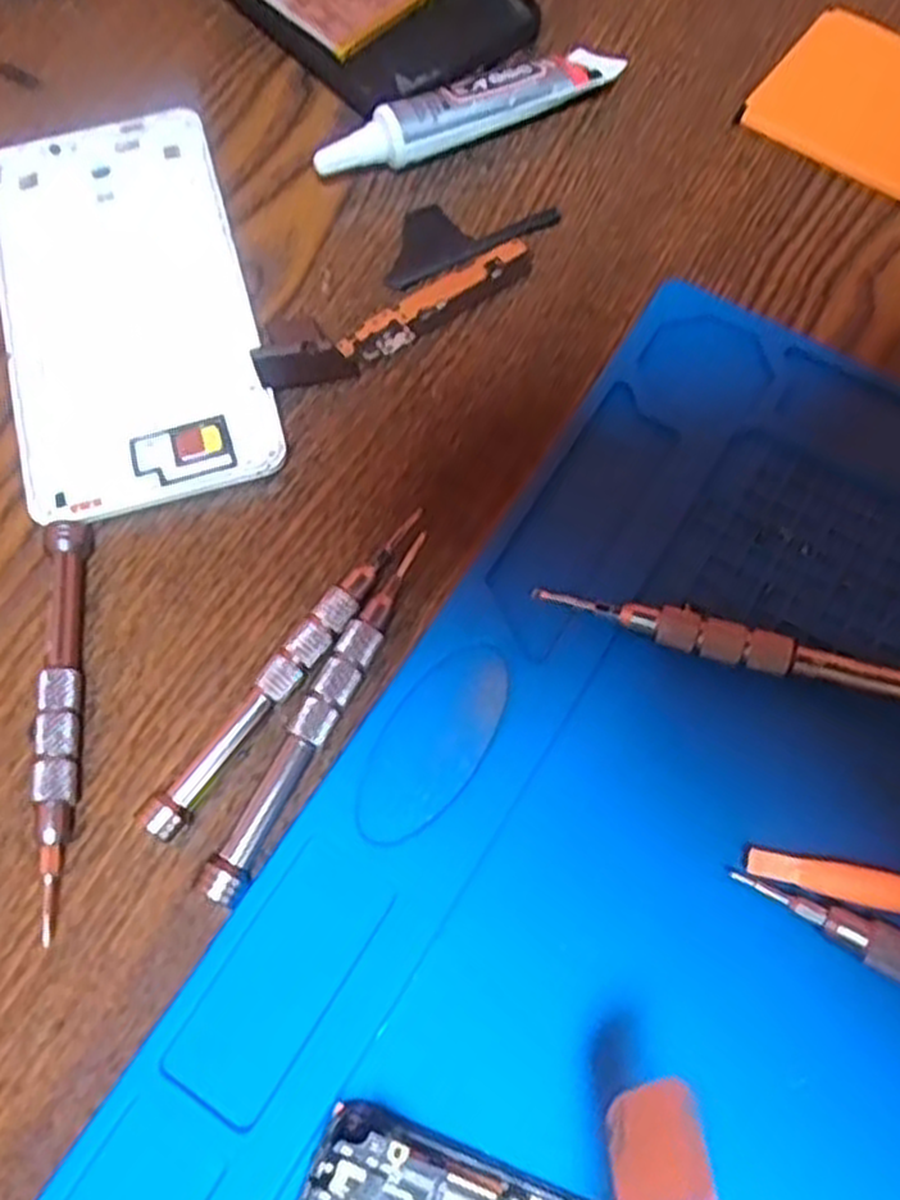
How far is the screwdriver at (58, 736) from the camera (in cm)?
23.2
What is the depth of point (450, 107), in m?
0.293
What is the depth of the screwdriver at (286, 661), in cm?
23.4
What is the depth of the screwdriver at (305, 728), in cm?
23.0
